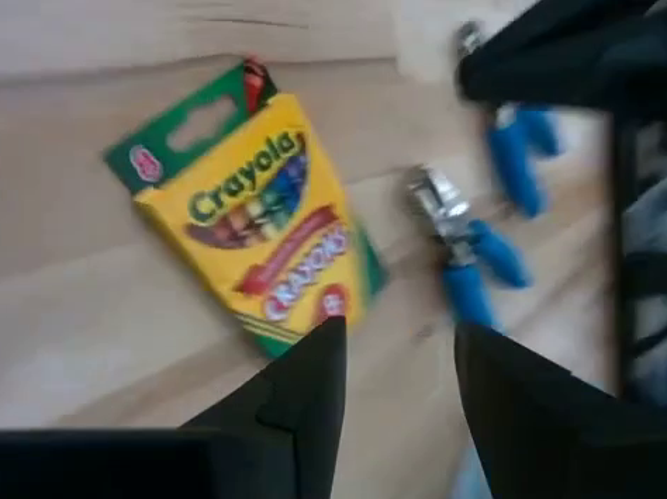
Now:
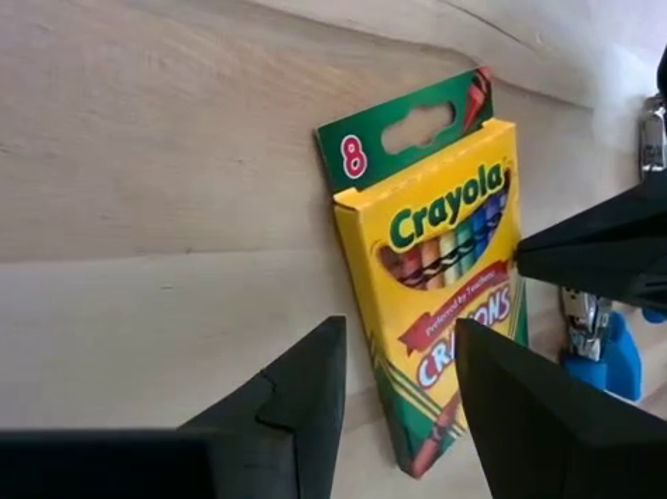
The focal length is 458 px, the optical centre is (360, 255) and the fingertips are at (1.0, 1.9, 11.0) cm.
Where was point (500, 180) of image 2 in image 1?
[292, 143]
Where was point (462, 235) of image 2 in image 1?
[269, 196]
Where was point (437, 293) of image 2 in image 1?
[261, 247]
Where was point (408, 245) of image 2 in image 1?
[213, 218]
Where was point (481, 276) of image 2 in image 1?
[305, 223]
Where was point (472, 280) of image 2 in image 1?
[295, 229]
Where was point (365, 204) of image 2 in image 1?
[159, 198]
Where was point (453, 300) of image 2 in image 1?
[281, 248]
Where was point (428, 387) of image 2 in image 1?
[280, 320]
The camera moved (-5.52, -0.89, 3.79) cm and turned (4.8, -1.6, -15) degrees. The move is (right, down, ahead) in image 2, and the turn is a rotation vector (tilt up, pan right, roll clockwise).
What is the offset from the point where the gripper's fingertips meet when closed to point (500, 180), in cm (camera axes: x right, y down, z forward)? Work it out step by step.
Same point in image 1: (292, 143)
Lens distortion: small
Without the rotation = (292, 143) rotated by (-4.8, 1.6, 15) degrees = (332, 171)
Shift in x = 332 - 500 = -168 px
Pixels from centre = 332 - 360 = -28 px
Depth = (focal length × move right - pixels from centre × move ahead) / shift = (458 × (-5.52) - (-28) × 3.79) / (-168) = (-2528.16 - (-106.12)) / (-168) = -2422.04 / (-168) = 14.4 cm
Right of the camera = (x - centre x) × depth / focal length = (500 - 360) × 14.4 / 458 = 4.4 cm
Down from the camera = (y - centre y) × depth / focal length = (180 - 255) × 14.4 / 458 = -2.4 cm
Offset = (right, down, depth) - fingertips = (4.4, -2.4, 14.4) - (1.0, 1.9, 11.0) = (3.4, -4.3, 3.4) cm
Between the fingers? no
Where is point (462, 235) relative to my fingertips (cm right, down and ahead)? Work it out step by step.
Same point in image 1: (269, 196)
Lens distortion: small
Without the rotation = (269, 196) rotated by (-4.8, 1.6, 15) degrees = (296, 215)
Shift in x = 296 - 462 = -166 px
Pixels from centre = 296 - 360 = -64 px
Depth = (focal length × move right - pixels from centre × move ahead) / shift = (458 × (-5.52) - (-64) × 3.79) / (-166) = (-2528.16 - (-242.56)) / (-166) = -2285.6 / (-166) = 13.8 cm
Right of the camera = (x - centre x) × depth / focal length = (462 - 360) × 13.8 / 458 = 3.1 cm
Down from the camera = (y - centre y) × depth / focal length = (235 - 255) × 13.8 / 458 = -0.6 cm
Offset = (right, down, depth) - fingertips = (3.1, -0.6, 13.8) - (1.0, 1.9, 11.0) = (2.1, -2.5, 2.8) cm
Between the fingers? no
